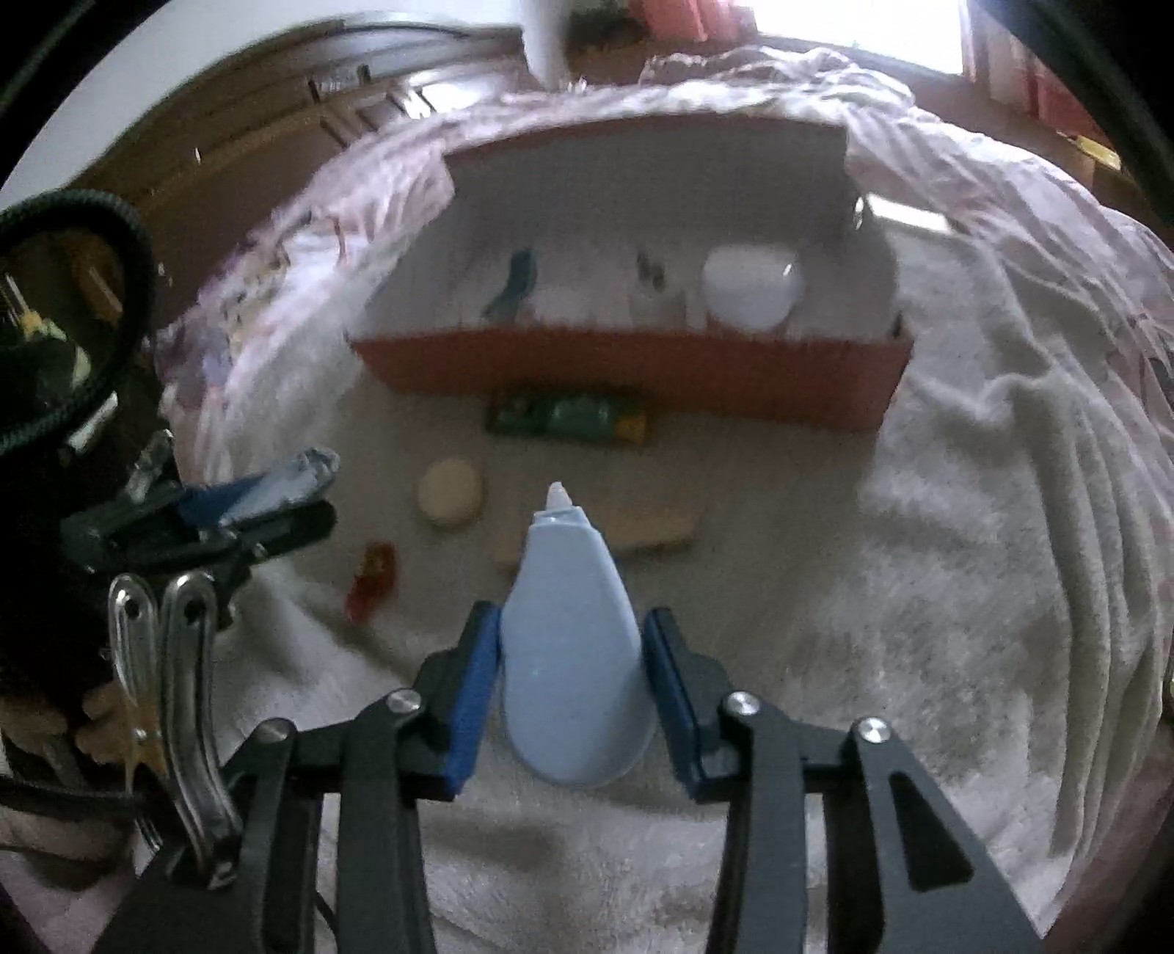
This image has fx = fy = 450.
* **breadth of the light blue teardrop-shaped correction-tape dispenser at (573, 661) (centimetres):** 3
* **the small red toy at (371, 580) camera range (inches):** 7
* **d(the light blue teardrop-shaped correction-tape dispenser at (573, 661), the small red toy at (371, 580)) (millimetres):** 120
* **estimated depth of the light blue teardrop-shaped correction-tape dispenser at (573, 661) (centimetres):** 10
